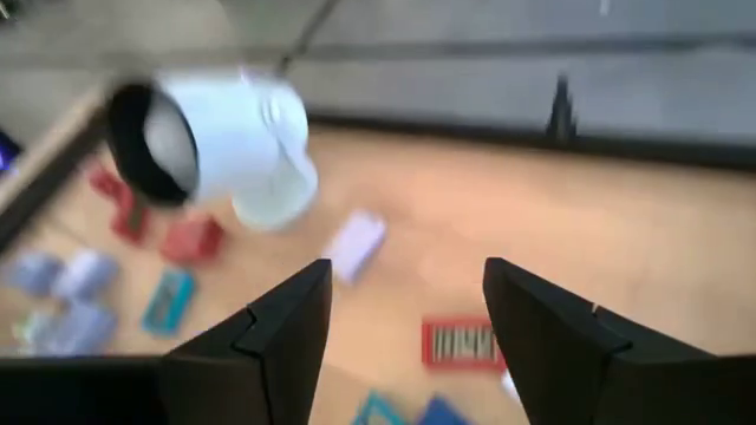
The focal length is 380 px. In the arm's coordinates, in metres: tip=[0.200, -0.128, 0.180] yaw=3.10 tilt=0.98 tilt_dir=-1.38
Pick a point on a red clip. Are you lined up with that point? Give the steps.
Red clip: pixel (463, 342)
Where the gripper would land, going straight down: (486, 388)
Error right in the picture ≈ -0.011 m
Error up in the picture ≈ 0.032 m
Picture right, in the arm's axes = (cos(yaw), sin(yaw)) = (cos(3.10), sin(3.10)) = (-0.999, 0.042)
Picture up, in the arm's axes = (-sin(yaw), cos(yaw)) = (-0.042, -0.999)
Move = error right × picture right + error up × picture up = -0.011 × (-0.999, 0.042) + 0.032 × (-0.042, -0.999) = (0.010, -0.032) m
Goal = tip + move = (0.200, -0.128) + (0.010, -0.032) = (0.210, -0.160) m
Length of the move = √(0.010² + (-0.032)²) = 0.034 m
Lined up (within 0.02 m)? 0.034 ≥ 0.02, so no
